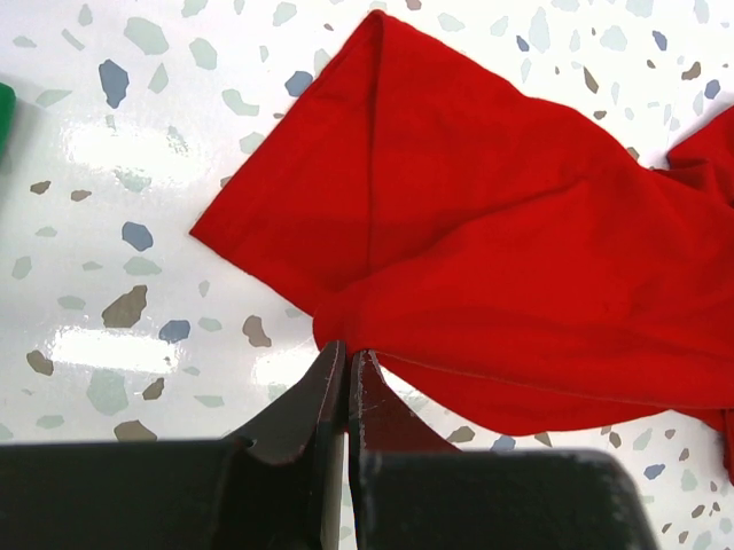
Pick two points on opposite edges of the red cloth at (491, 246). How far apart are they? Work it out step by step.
True size ≈ 19.5 cm
Edge pixels: (447, 405), (533, 99)
Apparent size = √((533 − 447)² + (405 − 99)²) = 318 px
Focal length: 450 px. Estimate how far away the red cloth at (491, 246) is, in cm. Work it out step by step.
Distance = focal length × true size ÷ apparent size = 450 × 19.5 ÷ 318 = 27.6 cm
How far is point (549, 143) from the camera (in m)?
0.28
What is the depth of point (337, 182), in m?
0.25
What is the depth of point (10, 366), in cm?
20.9
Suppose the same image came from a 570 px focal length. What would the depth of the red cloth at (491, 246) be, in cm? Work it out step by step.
Distance = focal length × true size ÷ apparent size = 570 × 19.5 ÷ 318 = 35.0 cm
